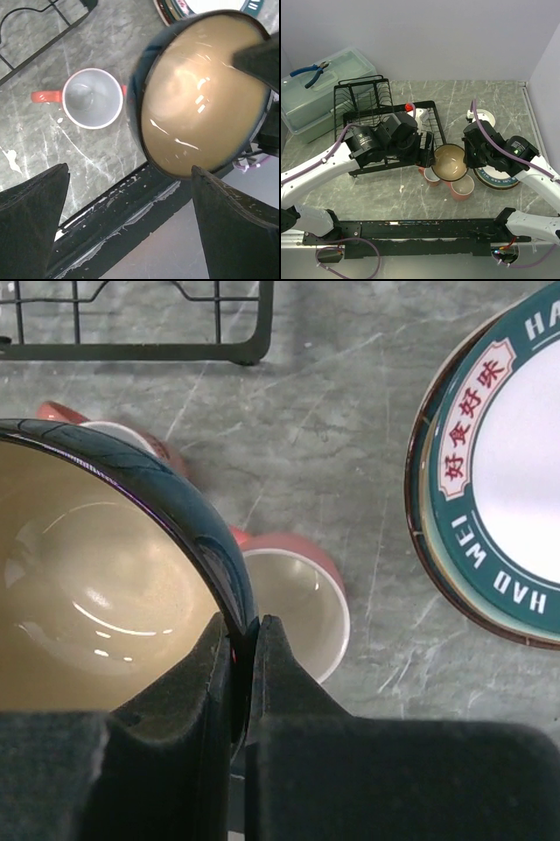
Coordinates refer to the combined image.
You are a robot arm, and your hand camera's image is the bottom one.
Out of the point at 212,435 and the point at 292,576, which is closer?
the point at 292,576

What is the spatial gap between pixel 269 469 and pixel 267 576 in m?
0.099

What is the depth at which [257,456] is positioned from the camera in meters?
0.344

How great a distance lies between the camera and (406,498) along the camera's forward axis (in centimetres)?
30.3

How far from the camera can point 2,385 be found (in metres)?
0.347

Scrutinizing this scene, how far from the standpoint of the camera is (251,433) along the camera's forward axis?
34.1 centimetres

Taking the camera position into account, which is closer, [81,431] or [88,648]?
[81,431]

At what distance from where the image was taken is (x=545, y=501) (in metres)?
0.298

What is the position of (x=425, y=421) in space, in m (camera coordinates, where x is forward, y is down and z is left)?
(0.292, -0.080, -0.083)

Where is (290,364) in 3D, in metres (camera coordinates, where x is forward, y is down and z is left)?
(0.329, -0.128, -0.007)

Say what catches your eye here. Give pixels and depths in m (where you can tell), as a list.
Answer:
- black wire dish rack (114,339)
- small bowl (21,573): 0.175 m

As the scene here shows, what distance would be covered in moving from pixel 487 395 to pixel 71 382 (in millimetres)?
267

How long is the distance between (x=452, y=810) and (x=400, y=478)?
325mm

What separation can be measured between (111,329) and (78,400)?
53mm

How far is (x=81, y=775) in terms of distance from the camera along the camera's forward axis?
0.031 metres

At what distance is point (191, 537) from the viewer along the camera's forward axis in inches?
4.40

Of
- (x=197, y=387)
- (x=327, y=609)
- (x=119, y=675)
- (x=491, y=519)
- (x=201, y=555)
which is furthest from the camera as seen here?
(x=197, y=387)

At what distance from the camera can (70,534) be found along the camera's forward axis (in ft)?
0.574
